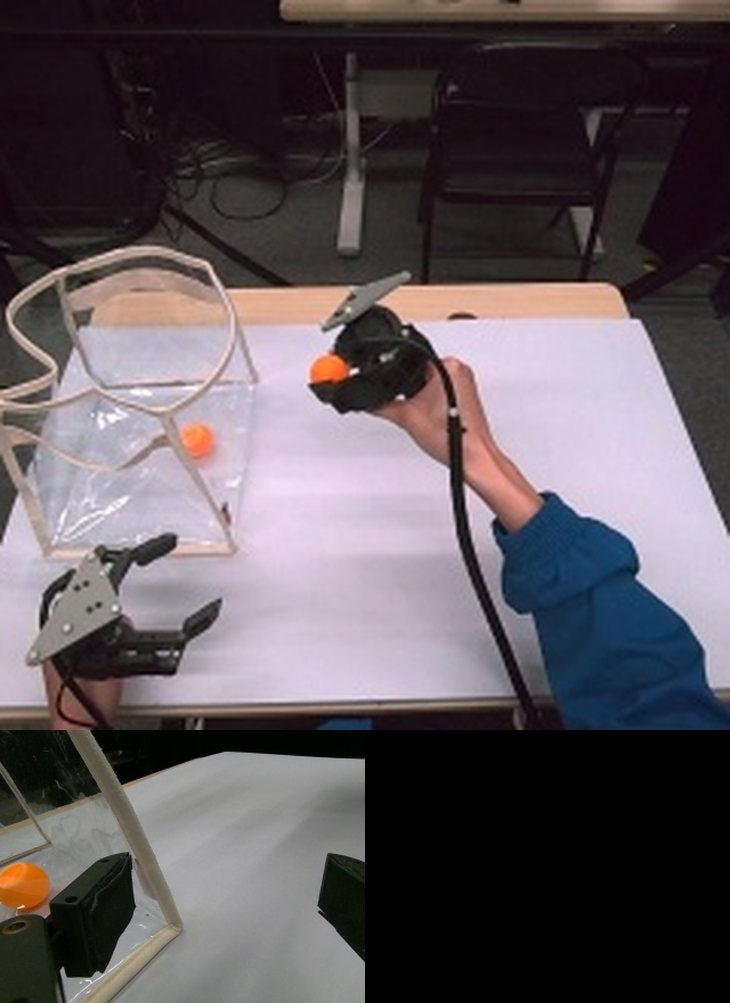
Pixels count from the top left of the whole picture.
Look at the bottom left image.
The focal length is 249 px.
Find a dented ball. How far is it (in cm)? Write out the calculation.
Location: (22, 885)
Edges: (21, 862), (21, 910)
Apparent span = 910 − 862 = 48 px
Actual span ≈ 4.1 cm
Depth = focal length × actual span / apparent span = 249 × 4.1 / 48 = 21.3 cm
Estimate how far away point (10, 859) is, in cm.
29.1
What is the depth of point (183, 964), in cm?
16.4
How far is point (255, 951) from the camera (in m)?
0.168
